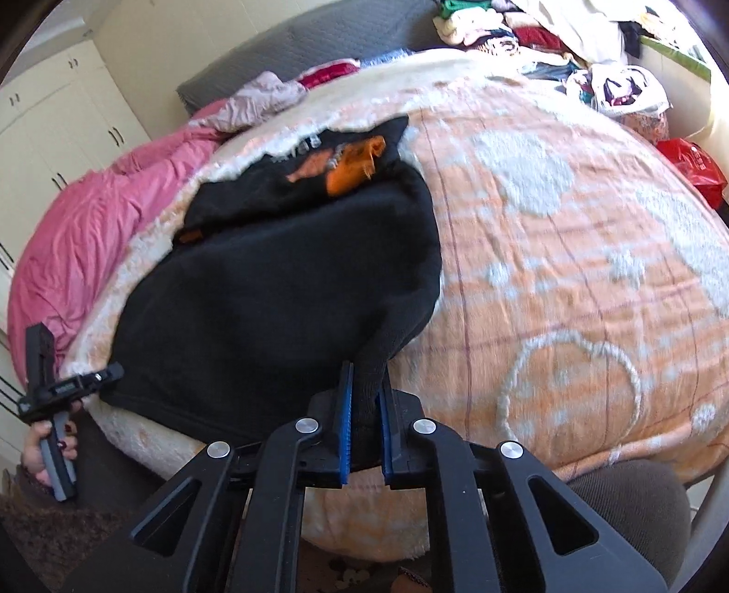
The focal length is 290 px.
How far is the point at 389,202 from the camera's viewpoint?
0.218 metres

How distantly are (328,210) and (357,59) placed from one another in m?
1.944

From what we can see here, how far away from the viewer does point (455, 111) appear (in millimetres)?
365

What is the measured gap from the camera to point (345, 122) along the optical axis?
1.654 feet

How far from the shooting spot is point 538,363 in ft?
0.399

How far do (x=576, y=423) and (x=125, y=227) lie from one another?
0.984 meters

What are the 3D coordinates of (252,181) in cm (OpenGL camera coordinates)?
(-17.1, 17.5, -38.4)

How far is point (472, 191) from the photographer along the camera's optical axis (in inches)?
8.44

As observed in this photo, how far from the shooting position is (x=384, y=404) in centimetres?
8.9

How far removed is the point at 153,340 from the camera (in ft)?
0.761

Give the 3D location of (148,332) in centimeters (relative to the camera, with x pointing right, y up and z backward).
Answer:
(-23.6, -3.8, -24.2)

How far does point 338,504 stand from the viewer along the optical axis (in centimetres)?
13.4

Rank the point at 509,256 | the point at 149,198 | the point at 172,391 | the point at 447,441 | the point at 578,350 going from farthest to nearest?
1. the point at 149,198
2. the point at 172,391
3. the point at 509,256
4. the point at 578,350
5. the point at 447,441

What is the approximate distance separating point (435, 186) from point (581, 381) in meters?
0.194

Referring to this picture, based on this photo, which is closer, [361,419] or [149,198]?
[361,419]

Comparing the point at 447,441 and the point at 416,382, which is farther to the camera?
the point at 416,382

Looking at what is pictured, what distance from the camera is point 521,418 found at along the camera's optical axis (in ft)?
0.366

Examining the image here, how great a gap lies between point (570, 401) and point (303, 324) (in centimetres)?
16.2

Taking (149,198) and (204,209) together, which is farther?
(149,198)

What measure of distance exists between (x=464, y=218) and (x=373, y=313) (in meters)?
0.103

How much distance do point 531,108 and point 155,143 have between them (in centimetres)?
136.3

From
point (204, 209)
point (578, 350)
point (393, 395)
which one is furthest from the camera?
point (204, 209)

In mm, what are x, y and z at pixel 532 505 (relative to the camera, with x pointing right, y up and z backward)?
(37, -46, -41)
